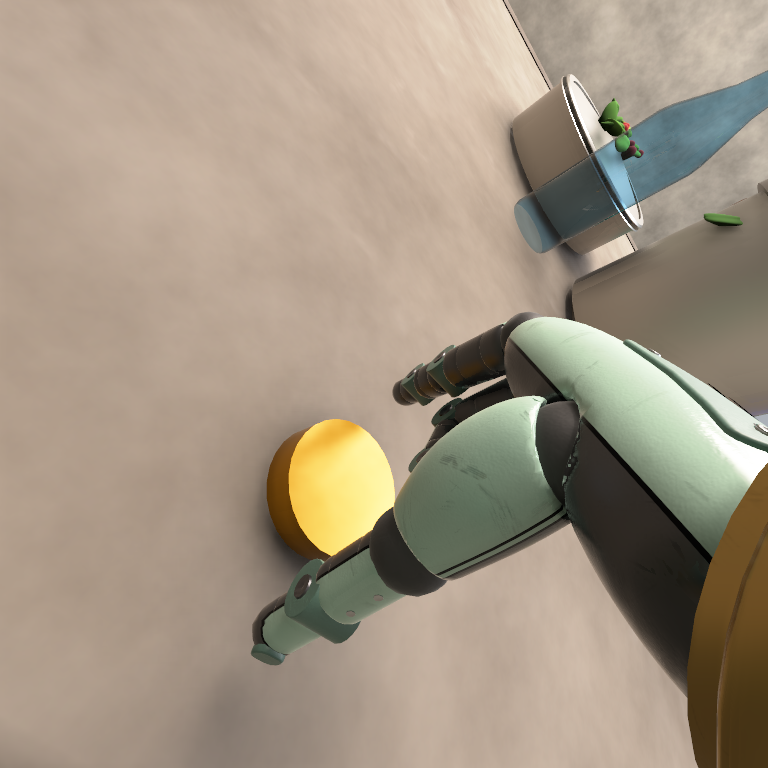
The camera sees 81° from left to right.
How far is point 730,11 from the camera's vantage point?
1.96m

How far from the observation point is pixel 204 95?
0.655 feet

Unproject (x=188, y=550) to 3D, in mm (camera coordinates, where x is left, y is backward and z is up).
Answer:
(59, -135, -50)

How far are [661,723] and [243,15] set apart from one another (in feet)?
1.75

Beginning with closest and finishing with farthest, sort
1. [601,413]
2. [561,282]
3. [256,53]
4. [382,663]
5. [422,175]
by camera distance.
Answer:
[601,413] < [382,663] < [256,53] < [422,175] < [561,282]

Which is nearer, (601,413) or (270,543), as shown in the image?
(601,413)

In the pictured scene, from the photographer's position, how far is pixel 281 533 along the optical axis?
0.514 feet

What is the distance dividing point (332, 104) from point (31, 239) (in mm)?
206

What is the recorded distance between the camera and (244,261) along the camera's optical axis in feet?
0.61

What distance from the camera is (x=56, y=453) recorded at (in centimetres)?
11.9

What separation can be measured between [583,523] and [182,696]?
0.12 m

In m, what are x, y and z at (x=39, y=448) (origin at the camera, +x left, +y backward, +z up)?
(0.090, -0.117, -0.017)

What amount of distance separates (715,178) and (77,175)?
302.2cm

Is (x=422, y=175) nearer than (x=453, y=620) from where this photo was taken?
No

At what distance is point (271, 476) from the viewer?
16.0 cm

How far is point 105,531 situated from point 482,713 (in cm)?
18.0

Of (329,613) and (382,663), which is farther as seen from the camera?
(382,663)

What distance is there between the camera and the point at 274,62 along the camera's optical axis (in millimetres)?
245

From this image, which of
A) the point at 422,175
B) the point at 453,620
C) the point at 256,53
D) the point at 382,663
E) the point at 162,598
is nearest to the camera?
the point at 162,598

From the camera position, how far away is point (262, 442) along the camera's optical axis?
0.540 ft

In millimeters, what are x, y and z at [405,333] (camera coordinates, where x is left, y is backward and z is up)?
(-12, -252, 29)

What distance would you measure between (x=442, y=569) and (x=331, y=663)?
0.327ft

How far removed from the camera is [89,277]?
0.458 feet
